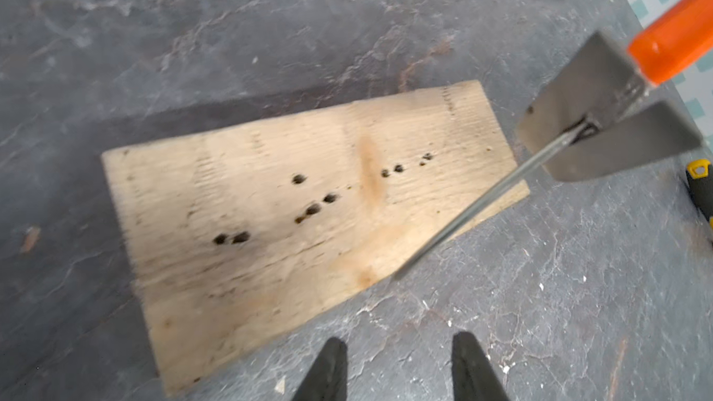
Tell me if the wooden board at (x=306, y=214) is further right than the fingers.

nope

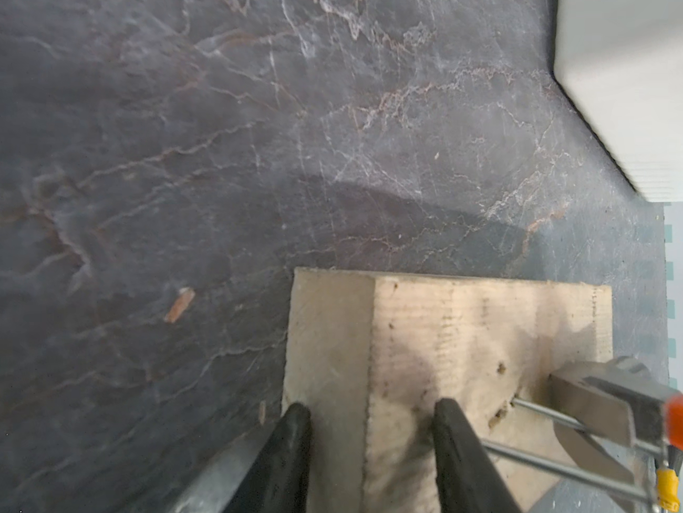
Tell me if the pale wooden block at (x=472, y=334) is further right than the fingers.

yep

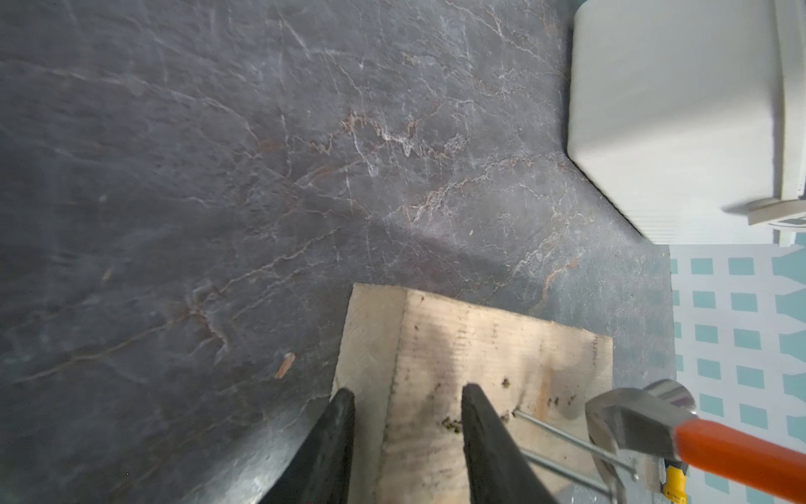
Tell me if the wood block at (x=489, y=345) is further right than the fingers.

yep

